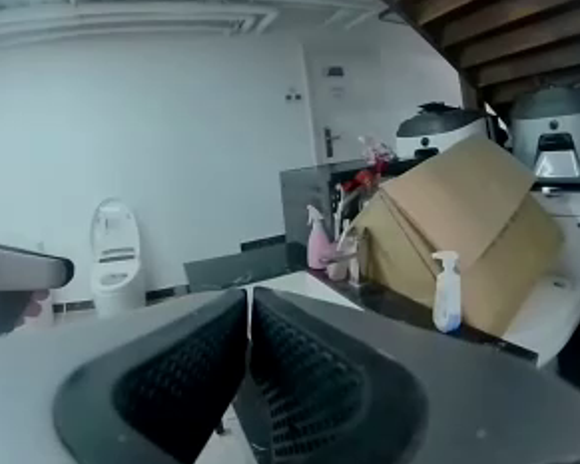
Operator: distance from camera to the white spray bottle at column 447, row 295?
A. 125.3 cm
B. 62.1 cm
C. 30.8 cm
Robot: B
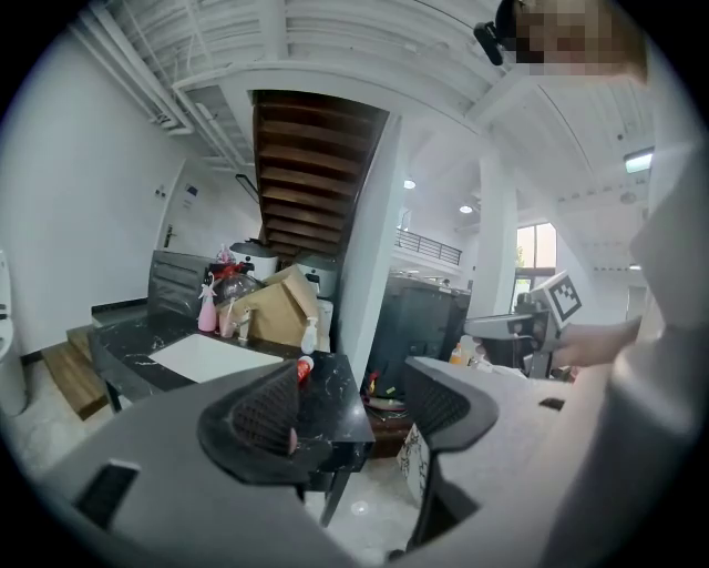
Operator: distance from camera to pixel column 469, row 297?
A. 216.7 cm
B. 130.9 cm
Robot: B
